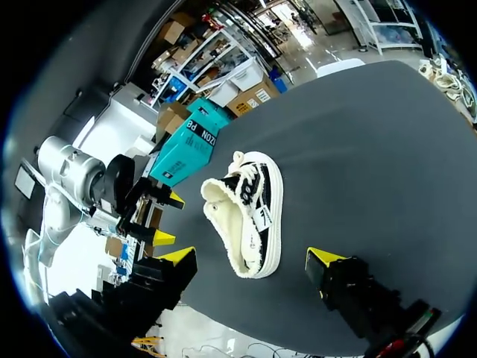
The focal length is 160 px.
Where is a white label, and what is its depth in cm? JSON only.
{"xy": [262, 219], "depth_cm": 23.9}
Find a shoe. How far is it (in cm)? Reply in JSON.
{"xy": [242, 208], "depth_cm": 21.8}
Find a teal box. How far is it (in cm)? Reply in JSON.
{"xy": [188, 151], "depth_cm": 52.4}
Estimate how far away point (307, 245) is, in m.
0.224
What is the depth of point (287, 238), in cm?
25.3
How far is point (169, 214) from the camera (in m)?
0.641
